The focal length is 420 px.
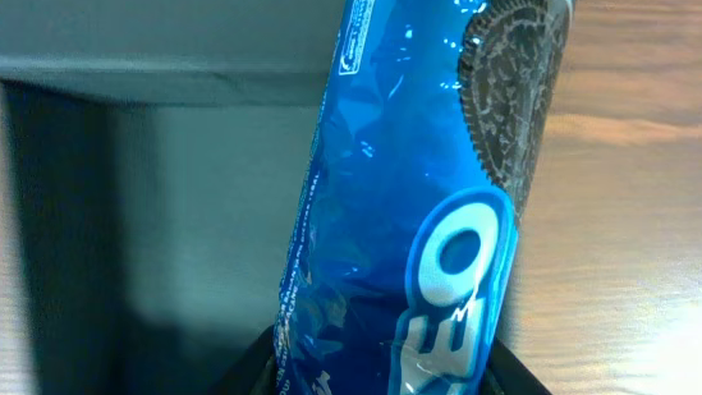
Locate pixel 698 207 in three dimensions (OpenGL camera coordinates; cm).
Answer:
(23.6, -0.7, -26.6)

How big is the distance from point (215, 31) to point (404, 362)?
0.462 feet

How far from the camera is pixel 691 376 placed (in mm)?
279

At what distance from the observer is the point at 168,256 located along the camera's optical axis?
238mm

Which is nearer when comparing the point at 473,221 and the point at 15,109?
the point at 473,221

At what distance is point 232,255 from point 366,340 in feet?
0.624

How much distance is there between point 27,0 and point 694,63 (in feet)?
1.159

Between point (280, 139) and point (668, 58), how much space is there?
0.249 metres

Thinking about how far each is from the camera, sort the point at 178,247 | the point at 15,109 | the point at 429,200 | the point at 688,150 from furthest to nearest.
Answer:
the point at 688,150, the point at 178,247, the point at 15,109, the point at 429,200

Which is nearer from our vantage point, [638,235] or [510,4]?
[510,4]

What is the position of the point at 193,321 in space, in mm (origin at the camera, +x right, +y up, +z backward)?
(-90, -72, -243)

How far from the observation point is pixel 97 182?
0.709 ft

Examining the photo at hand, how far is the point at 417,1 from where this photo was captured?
6.2cm

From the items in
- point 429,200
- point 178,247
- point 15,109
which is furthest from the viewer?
point 178,247

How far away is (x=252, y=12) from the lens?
16.1cm

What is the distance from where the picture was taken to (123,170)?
23.0cm

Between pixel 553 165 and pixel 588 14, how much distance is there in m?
0.094

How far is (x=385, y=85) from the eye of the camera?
0.063 meters

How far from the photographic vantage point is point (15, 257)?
6.25 inches

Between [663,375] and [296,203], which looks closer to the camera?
[296,203]

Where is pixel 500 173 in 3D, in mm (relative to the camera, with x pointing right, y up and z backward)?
(23, 4, -63)

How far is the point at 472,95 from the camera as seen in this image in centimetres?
6.1

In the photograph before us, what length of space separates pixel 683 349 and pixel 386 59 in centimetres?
33.8
